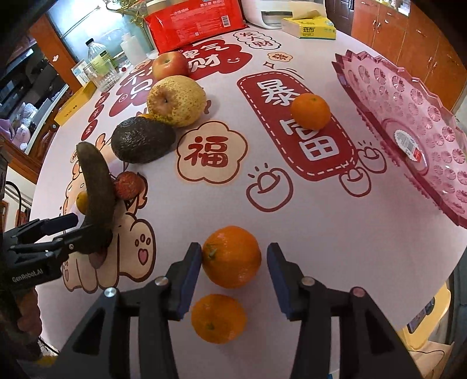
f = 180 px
Exceeds 2 cm in width: the orange near (231, 250)? Yes or no? Yes.
How far into the scene is the pink bowl, counting from the camera? 15.4 cm.
distance camera the orange near (231, 250) 9.8 cm.
